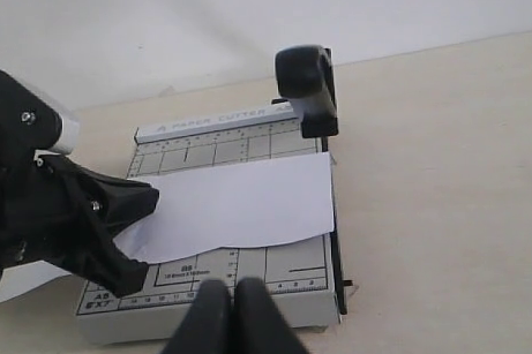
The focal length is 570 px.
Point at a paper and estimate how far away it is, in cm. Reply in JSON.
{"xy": [275, 202], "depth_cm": 43.0}
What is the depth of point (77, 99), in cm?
72.4
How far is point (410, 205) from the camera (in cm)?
44.8
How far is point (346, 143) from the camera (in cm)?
53.3
